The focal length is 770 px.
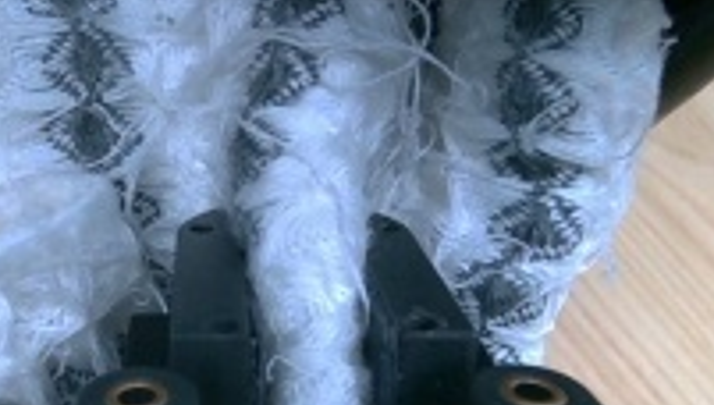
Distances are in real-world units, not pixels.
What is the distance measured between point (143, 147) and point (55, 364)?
2.8cm

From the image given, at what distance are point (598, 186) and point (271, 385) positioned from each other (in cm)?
5.0

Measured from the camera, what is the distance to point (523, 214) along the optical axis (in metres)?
0.103

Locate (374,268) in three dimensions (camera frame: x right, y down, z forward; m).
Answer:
(0.002, 0.007, 0.086)

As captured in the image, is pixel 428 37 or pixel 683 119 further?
pixel 683 119

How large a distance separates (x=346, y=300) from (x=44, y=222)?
0.036 meters

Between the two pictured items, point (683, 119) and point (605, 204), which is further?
point (683, 119)

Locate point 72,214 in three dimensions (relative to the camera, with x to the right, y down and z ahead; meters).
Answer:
(-0.033, 0.001, 0.087)

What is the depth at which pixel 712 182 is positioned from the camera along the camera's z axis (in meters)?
0.185

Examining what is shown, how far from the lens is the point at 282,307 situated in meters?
0.081

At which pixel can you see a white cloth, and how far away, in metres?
(253, 72), 0.092 metres

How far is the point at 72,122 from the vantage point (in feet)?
0.291

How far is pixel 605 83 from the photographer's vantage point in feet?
0.334

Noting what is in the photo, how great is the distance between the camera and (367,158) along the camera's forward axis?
0.096 m

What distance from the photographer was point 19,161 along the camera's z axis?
0.086 m

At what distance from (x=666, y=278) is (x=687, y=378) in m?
0.020

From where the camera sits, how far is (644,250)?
165 millimetres
